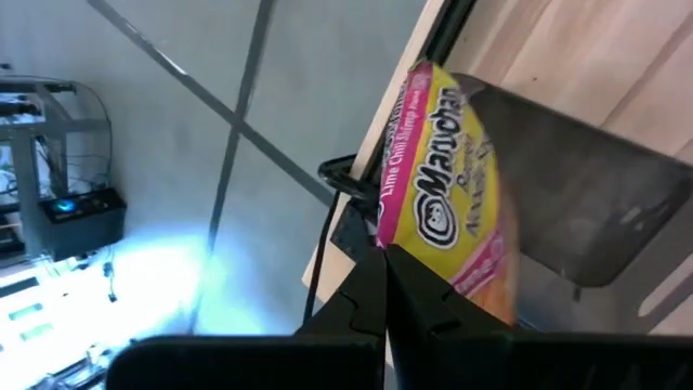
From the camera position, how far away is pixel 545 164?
0.954 feet

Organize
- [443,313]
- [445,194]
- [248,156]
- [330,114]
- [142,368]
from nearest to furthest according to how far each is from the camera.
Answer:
1. [142,368]
2. [443,313]
3. [445,194]
4. [330,114]
5. [248,156]

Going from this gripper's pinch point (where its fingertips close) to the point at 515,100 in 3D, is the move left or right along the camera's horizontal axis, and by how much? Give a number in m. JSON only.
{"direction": "right", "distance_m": 0.128}

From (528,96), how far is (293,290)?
1764 mm

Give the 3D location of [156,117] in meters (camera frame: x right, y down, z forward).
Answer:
(-1.227, -0.514, 2.213)

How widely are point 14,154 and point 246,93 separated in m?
1.88

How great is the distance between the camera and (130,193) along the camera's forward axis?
272.4 centimetres

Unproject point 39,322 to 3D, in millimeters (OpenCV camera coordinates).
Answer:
(-2994, 1196, 3352)

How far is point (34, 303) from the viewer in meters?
3.25

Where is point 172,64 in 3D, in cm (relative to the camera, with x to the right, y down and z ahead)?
(-99.9, -75.6, 196.5)

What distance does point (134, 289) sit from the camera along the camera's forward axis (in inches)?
126.93

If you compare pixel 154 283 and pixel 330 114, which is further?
pixel 154 283

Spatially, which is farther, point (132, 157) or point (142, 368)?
point (132, 157)

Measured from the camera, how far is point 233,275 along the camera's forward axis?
219.4 centimetres

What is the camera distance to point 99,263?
3397mm

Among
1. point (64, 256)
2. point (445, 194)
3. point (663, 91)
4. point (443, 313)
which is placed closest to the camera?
point (443, 313)

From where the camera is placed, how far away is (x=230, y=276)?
2223mm

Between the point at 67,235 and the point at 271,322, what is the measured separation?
183.6 cm

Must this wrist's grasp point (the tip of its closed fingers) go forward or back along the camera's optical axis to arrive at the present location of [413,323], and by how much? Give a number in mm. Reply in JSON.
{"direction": "back", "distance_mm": 39}

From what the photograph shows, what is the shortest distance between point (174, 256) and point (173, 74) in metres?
1.31

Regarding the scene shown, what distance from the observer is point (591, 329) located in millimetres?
306

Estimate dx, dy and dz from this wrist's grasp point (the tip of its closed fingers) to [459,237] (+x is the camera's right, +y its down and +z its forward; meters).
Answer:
(0.027, -0.006, 0.010)

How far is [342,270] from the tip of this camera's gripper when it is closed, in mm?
357

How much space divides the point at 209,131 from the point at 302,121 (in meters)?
0.70

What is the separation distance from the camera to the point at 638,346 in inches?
1.39

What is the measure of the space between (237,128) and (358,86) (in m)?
0.78

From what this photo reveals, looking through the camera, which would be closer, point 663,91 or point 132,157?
point 663,91
